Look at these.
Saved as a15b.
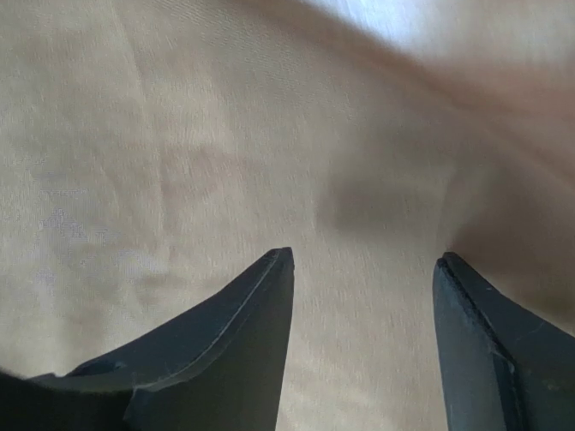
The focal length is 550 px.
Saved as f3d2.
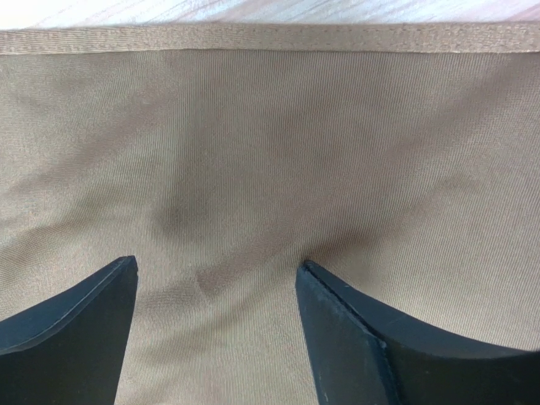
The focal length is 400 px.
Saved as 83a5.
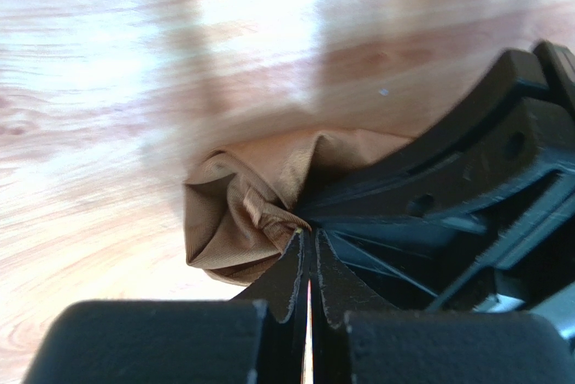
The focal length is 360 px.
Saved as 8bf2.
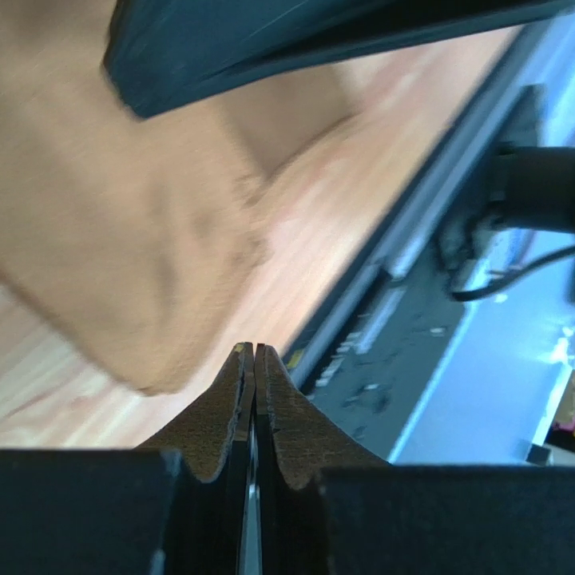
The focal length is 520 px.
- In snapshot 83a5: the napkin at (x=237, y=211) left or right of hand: Left
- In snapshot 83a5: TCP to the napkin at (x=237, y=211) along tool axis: 1.0 cm
